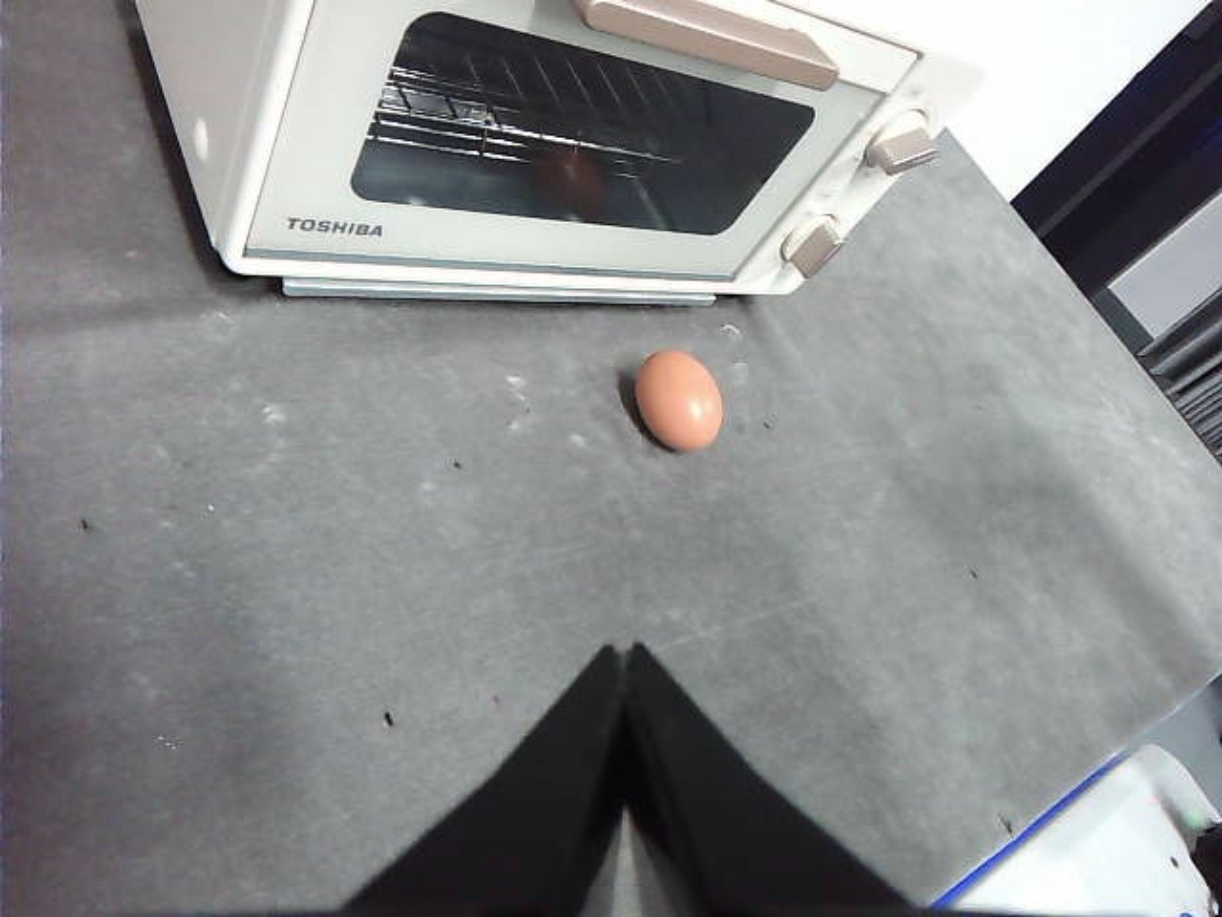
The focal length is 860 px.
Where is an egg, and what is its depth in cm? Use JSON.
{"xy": [680, 400], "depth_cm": 45.9}
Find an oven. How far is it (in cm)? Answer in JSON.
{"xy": [554, 144], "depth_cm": 37.9}
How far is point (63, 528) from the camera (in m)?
0.294
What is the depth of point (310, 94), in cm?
30.5
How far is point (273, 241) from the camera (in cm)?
35.7
